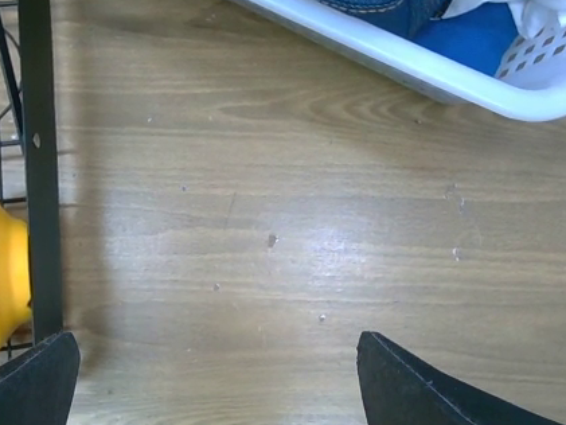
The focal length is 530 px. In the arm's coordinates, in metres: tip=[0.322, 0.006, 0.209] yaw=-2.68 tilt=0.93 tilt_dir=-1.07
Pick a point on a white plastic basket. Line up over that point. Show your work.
White plastic basket: at (550, 77)
Where the gripper would land: (243, 324)
Error right in the image ≈ 0.152 m
Error up in the image ≈ 0.119 m
Image right, in the arm's axes = (cos(yaw), sin(yaw)) = (cos(-2.68), sin(-2.68)) = (-0.895, -0.445)
Image up, in the arm's axes = (-sin(yaw), cos(yaw)) = (0.445, -0.895)
Move = error right × image right + error up × image up = 0.152 × (-0.895, -0.445) + 0.119 × (0.445, -0.895) = (-0.083, -0.174) m
Target = tip + move = (0.322, 0.006) + (-0.083, -0.174) = (0.239, -0.168) m
Distance to move = √((-0.083)² + (-0.174)²) = 0.193 m
Lined up before moving (within 0.02 m)? 0.193 ≥ 0.02, so no
